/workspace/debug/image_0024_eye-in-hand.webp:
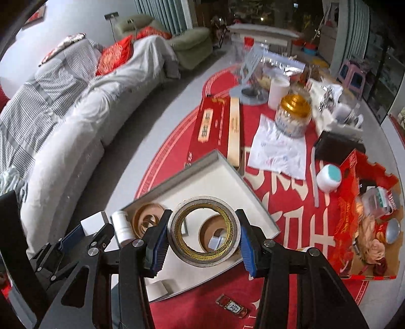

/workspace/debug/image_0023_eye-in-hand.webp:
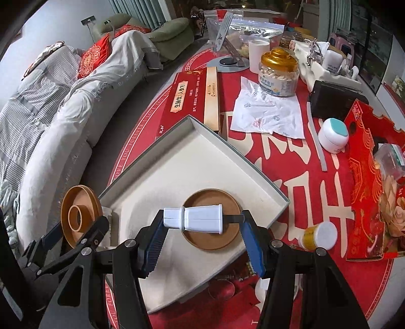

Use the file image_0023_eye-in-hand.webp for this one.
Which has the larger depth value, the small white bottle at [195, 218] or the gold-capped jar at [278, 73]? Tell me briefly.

The gold-capped jar lies farther out.

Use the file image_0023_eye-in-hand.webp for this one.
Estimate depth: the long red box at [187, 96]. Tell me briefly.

Maybe 13.3 inches.

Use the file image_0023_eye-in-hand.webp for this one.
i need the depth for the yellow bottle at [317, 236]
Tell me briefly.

The yellow bottle at [317, 236] sits about 5.1 inches away.

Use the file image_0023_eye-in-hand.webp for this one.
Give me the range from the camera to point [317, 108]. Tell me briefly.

Close to 9.5 inches.

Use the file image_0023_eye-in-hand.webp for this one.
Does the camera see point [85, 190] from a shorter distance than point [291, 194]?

Yes.

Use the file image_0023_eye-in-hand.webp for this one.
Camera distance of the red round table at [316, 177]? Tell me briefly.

8.6 inches or so.

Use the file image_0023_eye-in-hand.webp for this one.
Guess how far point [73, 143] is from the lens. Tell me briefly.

Roughly 24.7 inches from the viewpoint.

